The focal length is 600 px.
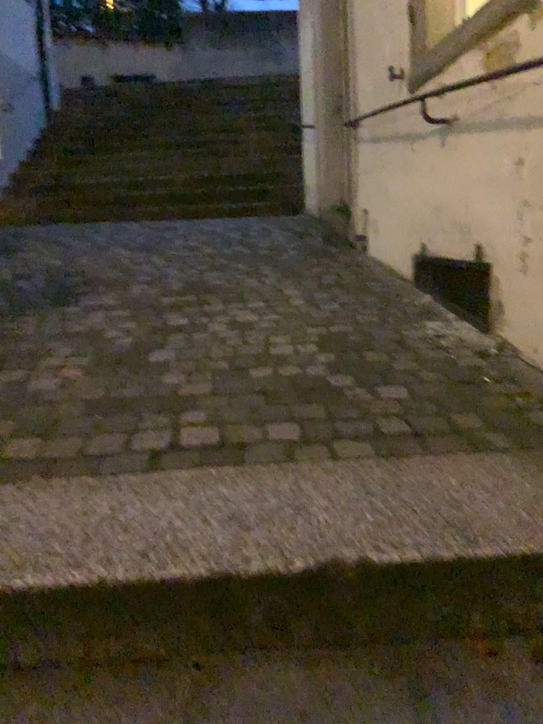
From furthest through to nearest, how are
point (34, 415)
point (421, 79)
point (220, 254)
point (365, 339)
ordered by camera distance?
point (220, 254) > point (421, 79) > point (365, 339) > point (34, 415)

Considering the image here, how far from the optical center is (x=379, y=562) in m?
0.99

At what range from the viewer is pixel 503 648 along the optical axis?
999mm

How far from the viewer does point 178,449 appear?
1405 mm

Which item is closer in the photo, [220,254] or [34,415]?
[34,415]

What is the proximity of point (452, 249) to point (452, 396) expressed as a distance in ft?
2.85

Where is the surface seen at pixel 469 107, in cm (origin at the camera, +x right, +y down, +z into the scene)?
(71, -88, 213)

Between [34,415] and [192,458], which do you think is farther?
[34,415]

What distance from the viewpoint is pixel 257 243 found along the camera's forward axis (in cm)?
434

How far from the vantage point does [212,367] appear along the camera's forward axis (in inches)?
75.4

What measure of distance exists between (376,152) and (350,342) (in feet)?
5.48

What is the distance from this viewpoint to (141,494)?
1227 mm

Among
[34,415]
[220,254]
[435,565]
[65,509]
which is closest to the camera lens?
[435,565]

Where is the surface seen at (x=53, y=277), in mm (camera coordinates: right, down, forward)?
(-1283, -456, 3553)

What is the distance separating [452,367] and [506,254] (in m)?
0.41

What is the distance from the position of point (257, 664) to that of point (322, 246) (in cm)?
348

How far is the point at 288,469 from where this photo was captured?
1312mm

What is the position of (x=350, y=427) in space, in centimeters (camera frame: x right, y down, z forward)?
(20, 18, 147)

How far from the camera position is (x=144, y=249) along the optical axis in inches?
169

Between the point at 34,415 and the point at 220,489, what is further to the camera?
the point at 34,415

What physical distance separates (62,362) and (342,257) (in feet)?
7.21

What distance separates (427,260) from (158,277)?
150 cm

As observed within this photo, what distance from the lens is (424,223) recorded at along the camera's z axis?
2.62 metres
